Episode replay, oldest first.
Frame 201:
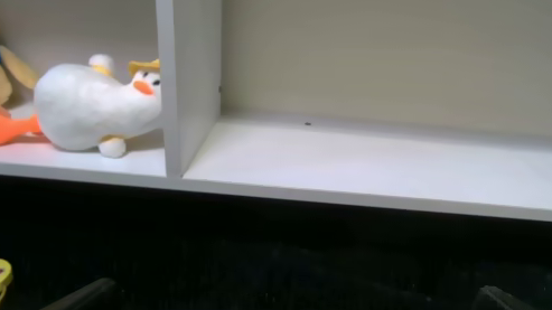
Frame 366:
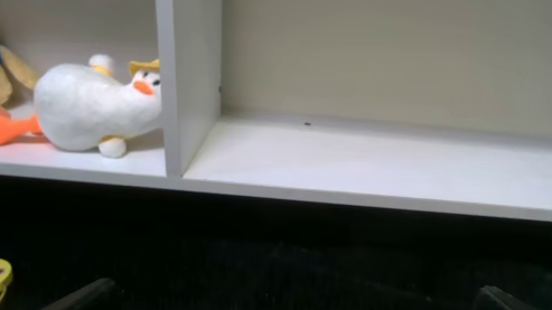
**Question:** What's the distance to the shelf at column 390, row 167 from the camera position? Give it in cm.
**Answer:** 36.0

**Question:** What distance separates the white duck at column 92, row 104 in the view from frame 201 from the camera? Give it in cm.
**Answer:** 31.3

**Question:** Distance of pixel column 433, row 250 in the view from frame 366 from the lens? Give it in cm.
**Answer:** 38.7

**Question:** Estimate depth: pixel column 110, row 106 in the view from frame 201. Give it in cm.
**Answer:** 31.5

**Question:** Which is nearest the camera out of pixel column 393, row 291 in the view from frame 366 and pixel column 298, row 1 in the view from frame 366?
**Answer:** pixel column 393, row 291 in the view from frame 366

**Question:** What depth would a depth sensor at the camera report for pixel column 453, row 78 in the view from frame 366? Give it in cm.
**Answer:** 45.6

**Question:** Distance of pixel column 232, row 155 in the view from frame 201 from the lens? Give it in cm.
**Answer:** 36.1

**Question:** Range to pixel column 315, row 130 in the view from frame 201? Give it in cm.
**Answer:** 43.9

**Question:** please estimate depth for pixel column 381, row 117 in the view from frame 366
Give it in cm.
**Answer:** 48.3

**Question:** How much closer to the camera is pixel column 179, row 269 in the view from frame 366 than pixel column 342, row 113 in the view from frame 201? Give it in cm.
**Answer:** 14.3

